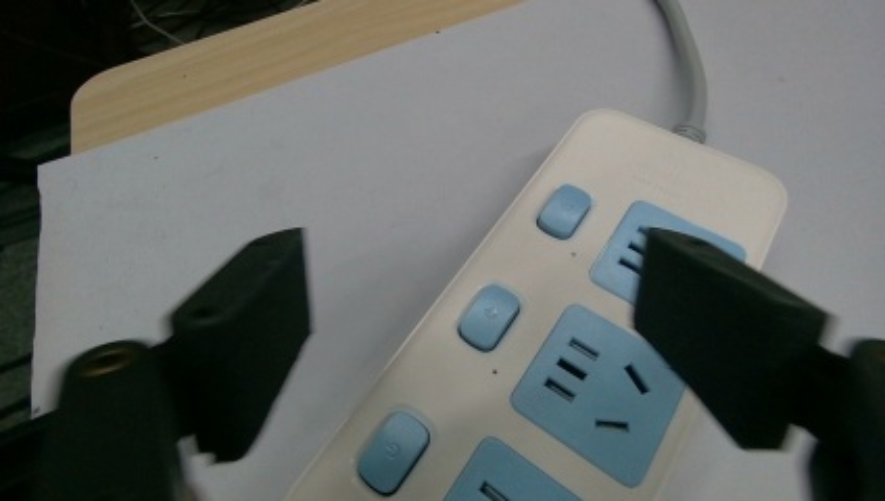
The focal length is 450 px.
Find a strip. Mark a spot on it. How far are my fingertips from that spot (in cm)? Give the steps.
Where the fingertips would meet: at (483, 258), depth ~ 11.2 cm
Strip: at (627, 157), depth ~ 14.6 cm
Ahead = object depth - fingertip depth = 14.6 - 11.2 = 3.4 cm
Right of the fingertips ~ 5.0 cm
Down from the fingertips ~ -3.2 cm
Total distance = sqrt(ahead**2 + right**2 + down**2) = sqrt(3.4**2 + 5.0**2 + (-3.2)**2) = 6.8 cm
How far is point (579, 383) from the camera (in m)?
0.113
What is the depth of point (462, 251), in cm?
16.9
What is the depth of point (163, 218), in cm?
18.7
